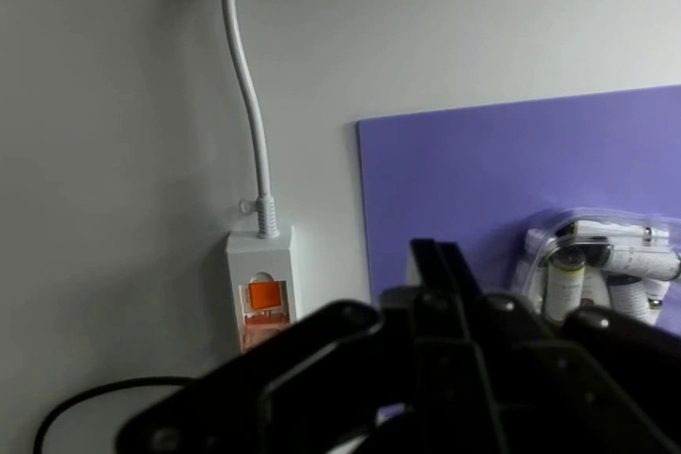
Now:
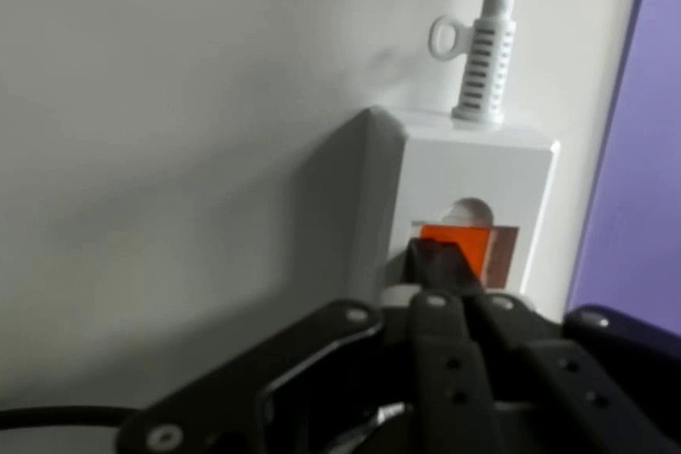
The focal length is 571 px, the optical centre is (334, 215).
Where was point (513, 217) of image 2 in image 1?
[280, 278]
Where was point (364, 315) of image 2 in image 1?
on the gripper
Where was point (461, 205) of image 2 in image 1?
[259, 275]
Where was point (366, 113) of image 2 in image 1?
[228, 233]
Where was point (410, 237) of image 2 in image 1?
[240, 290]
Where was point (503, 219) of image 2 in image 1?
[276, 279]
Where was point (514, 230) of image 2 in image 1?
[282, 283]
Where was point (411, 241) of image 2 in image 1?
[240, 292]
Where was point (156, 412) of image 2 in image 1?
on the gripper
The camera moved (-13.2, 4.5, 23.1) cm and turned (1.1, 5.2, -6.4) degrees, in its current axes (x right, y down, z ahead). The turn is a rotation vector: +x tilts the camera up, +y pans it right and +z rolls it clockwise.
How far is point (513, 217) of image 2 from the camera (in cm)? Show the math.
Same point in image 1: (280, 278)
Lens distortion: small
With the camera's turn undone = (280, 278) rotated by (-1.1, -5.2, 6.4) degrees = (220, 281)
Shift in x = 220 - 513 = -293 px
Pixels from centre = 220 - 334 = -114 px
Depth = (focal length * move right - pixels from centre * move ahead) / shift = (571 * (-13.2) - (-114) * 23.1) / (-293) = (-7537.2 - (-2633.4)) / (-293) = -4903.8 / (-293) = 16.7 cm
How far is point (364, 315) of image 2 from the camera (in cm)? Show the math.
Same point in image 1: it moves with the camera, so can't triangulate
Depth ~ 12.0 cm
